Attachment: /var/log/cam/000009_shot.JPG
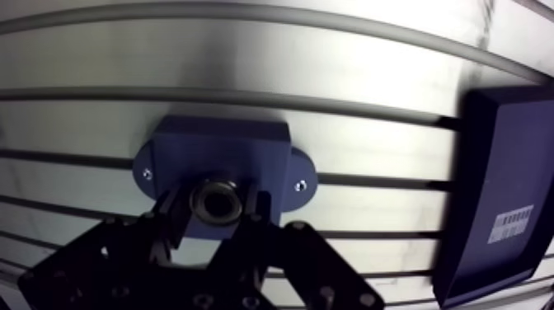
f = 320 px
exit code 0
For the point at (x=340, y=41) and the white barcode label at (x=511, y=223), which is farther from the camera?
the white barcode label at (x=511, y=223)
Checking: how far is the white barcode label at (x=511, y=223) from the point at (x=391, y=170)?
about 155 mm
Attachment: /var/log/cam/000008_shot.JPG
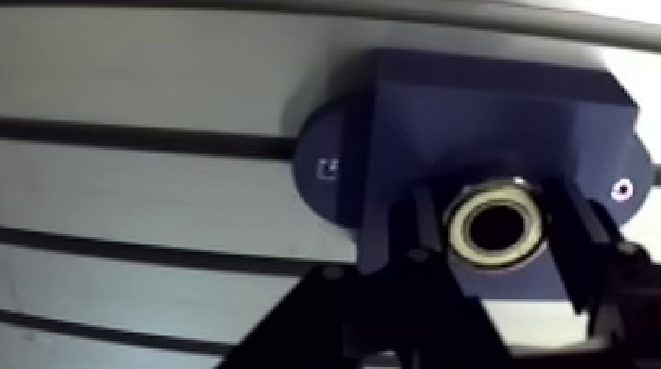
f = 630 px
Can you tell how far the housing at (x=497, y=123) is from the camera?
about 164 mm
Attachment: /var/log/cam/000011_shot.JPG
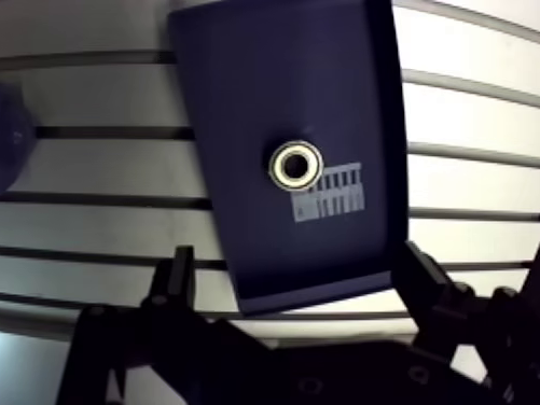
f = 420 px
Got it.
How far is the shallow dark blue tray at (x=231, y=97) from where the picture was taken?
about 247 mm
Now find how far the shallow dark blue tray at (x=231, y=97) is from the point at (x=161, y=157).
about 63 mm
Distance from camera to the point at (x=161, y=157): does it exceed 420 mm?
no
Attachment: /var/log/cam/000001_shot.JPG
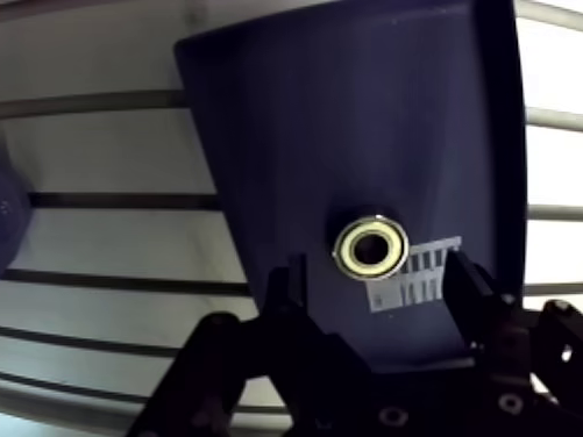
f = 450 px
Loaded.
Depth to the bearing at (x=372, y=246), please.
about 204 mm
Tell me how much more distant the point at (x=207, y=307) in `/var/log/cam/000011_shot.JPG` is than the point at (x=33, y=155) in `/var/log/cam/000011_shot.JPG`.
about 66 mm
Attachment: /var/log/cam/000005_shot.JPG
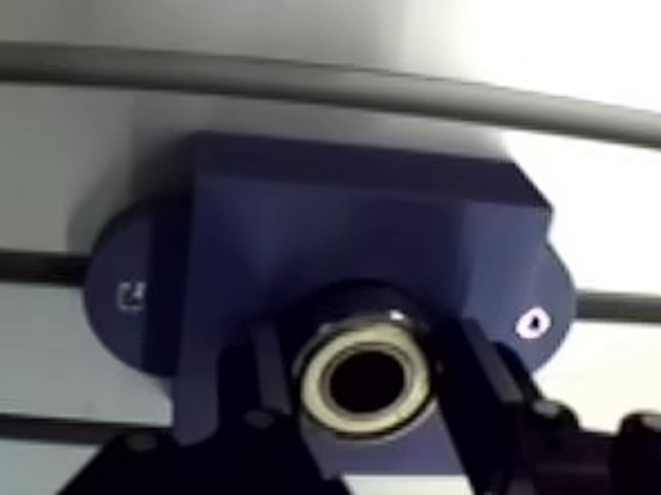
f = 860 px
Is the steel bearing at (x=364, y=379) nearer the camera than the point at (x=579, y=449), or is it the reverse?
the point at (x=579, y=449)
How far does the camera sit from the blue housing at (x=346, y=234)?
about 173 mm
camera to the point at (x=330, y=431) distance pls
about 180 mm
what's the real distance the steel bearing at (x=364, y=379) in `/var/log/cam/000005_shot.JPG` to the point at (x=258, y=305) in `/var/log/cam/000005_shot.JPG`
about 27 mm
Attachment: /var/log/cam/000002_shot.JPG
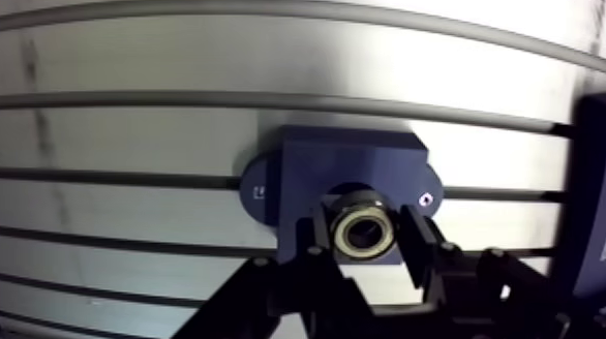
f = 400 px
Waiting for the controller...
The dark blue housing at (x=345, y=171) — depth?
about 199 mm
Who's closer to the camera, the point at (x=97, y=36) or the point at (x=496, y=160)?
the point at (x=97, y=36)
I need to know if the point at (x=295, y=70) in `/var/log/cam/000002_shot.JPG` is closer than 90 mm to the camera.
no
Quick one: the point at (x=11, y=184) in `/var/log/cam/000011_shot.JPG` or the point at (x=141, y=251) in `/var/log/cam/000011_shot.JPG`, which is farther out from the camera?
the point at (x=141, y=251) in `/var/log/cam/000011_shot.JPG`
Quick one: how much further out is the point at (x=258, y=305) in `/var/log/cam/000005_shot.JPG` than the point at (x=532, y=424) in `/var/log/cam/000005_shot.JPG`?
about 41 mm
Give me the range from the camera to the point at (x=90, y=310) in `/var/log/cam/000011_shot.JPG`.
about 113 mm
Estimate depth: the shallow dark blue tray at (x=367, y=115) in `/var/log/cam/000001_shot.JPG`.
about 182 mm
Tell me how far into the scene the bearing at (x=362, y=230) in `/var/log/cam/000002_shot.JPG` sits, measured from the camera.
about 179 mm
